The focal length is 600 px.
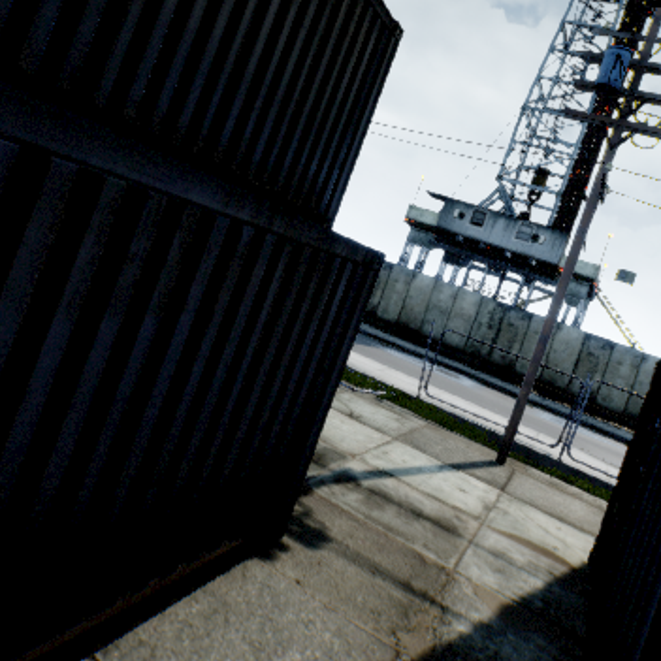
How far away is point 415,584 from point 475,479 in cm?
474

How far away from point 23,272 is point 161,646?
9.68ft

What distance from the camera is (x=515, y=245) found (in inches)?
1257

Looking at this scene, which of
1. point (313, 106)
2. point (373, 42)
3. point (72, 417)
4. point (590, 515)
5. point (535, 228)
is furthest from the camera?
point (535, 228)

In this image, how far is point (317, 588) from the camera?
18.9ft

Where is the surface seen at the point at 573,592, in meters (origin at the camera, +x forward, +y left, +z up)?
(7.72, -2.95, -3.07)

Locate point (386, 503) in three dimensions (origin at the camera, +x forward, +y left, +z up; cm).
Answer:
(830, -77, -219)

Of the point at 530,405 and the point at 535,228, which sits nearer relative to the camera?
the point at 530,405

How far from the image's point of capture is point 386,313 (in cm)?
3104

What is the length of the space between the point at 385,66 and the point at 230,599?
631 centimetres

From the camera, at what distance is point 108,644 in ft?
13.9

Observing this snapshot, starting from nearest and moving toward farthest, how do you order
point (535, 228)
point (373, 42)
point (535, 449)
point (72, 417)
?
point (72, 417) < point (373, 42) < point (535, 449) < point (535, 228)

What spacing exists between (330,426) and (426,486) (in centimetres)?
206

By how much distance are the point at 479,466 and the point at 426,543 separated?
4645 millimetres

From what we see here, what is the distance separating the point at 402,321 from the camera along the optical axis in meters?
30.7

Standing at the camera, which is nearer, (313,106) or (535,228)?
(313,106)

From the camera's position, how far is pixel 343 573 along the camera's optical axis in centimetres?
617

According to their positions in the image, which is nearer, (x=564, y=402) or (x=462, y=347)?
(x=564, y=402)

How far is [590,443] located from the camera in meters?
20.8

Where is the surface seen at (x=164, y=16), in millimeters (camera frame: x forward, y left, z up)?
(4331, 1257, 2411)

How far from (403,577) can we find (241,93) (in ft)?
16.6

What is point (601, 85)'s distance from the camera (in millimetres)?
11420

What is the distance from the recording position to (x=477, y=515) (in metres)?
9.15
